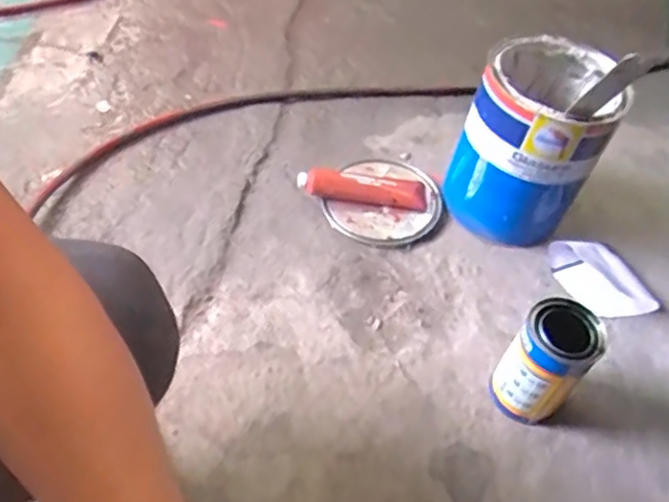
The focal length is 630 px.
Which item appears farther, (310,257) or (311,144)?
(311,144)

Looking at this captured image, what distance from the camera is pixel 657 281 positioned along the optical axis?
805mm

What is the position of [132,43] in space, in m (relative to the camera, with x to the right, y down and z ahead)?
(-0.315, -0.323, 0.983)

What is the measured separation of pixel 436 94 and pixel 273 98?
24.9 centimetres

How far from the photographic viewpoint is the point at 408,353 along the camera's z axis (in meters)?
0.702

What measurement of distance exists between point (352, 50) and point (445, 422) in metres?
0.635

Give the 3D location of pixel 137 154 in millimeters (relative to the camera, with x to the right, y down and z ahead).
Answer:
(-268, -131, 852)

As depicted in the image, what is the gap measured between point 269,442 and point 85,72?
63.7 centimetres

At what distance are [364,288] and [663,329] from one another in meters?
0.363

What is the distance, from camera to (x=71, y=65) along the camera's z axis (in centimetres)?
95.4

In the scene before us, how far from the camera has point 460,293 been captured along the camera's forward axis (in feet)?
2.476

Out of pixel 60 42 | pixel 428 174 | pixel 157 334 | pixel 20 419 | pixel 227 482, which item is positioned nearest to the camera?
pixel 20 419

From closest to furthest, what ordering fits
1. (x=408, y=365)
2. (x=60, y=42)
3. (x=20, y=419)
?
1. (x=20, y=419)
2. (x=408, y=365)
3. (x=60, y=42)

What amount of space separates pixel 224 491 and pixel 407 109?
2.018ft

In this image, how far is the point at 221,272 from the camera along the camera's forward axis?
0.752 metres

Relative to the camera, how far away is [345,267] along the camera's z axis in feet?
2.513

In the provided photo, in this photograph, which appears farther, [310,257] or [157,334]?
[310,257]

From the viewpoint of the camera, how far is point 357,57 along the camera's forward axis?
101.8cm

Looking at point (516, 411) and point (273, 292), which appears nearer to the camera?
point (516, 411)

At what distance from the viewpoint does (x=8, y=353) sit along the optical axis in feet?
1.053

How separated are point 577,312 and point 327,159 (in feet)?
1.390

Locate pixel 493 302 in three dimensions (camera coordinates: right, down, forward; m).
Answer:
(0.190, 0.062, 0.756)

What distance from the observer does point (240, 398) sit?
25.82 inches
